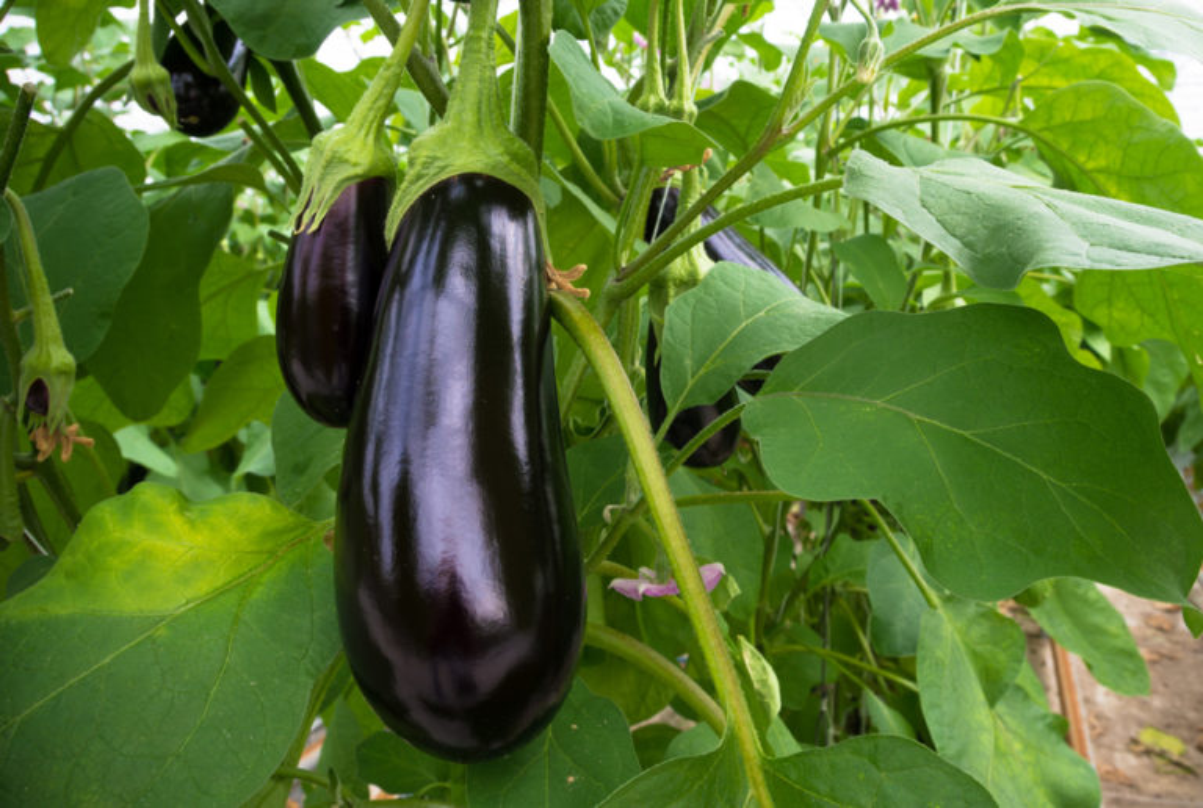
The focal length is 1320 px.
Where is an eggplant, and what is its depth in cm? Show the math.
Pixel: (462, 484)
Opposite edges: (458, 757), (462, 174)
Span in the image = sqrt((462 - 458)^2 + (757 - 174)^2) = 583 px
Physical span: about 18.2 cm
Depth = focal length * physical span / span in the image = 1320 * 18.2 / 583 = 41.2 cm
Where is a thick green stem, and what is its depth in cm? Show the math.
Pixel: (708, 230)
Opposite edges: (614, 284), (841, 177)
Span in the image = sqrt((841 - 614)^2 + (284 - 177)^2) = 251 px
Physical span: about 9.4 cm
Depth = focal length * physical span / span in the image = 1320 * 9.4 / 251 = 49.4 cm
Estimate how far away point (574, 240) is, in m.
0.73
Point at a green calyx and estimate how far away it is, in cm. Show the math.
Pixel: (682, 265)
Opposite edges: (661, 326), (697, 169)
Span in the image = sqrt((697 - 661)^2 + (326 - 169)^2) = 161 px
Physical span: about 6.9 cm
Depth = focal length * physical span / span in the image = 1320 * 6.9 / 161 = 56.6 cm
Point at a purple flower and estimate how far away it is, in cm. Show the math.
Pixel: (663, 587)
Opposite edges: (610, 587), (726, 573)
Span in the image = sqrt((726 - 610)^2 + (587 - 573)^2) = 117 px
Physical span: about 4.8 cm
Depth = focal length * physical span / span in the image = 1320 * 4.8 / 117 = 54.2 cm
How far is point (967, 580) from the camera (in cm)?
45.6
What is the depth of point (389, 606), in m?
0.40
